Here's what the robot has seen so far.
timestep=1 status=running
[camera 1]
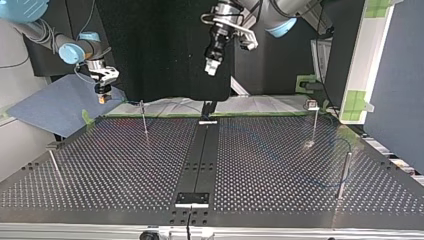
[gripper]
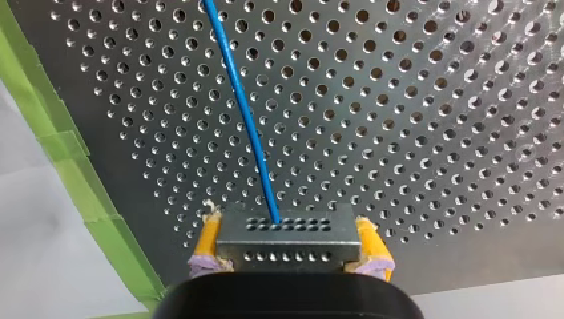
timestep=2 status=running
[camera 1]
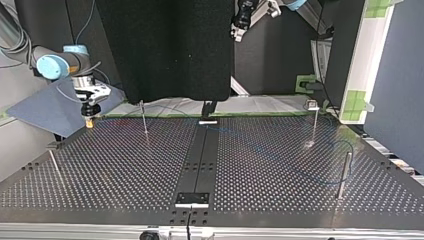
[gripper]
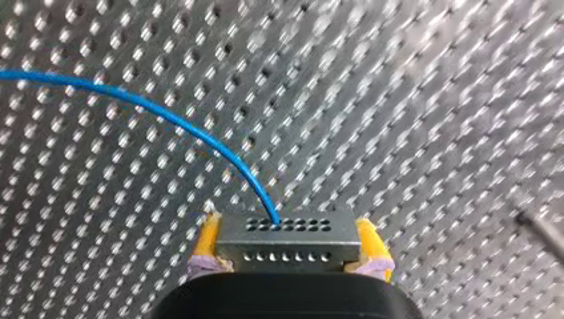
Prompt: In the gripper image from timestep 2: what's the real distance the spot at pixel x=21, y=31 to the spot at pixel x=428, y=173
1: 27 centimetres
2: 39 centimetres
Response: 1

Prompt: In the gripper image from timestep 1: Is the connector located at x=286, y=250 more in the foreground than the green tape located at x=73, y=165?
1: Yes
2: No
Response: 1

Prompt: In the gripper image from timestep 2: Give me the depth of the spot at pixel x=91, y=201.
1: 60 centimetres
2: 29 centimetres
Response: 2

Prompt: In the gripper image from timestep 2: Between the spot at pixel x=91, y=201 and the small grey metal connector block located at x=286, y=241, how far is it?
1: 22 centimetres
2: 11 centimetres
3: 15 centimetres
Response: 1

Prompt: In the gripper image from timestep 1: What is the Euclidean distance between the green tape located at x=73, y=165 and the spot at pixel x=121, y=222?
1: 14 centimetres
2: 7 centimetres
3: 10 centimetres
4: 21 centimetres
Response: 2

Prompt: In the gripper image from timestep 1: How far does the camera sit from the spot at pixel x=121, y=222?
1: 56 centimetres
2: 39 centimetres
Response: 2

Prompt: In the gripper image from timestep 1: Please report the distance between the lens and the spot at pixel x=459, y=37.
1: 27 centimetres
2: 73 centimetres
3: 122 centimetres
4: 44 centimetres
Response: 1

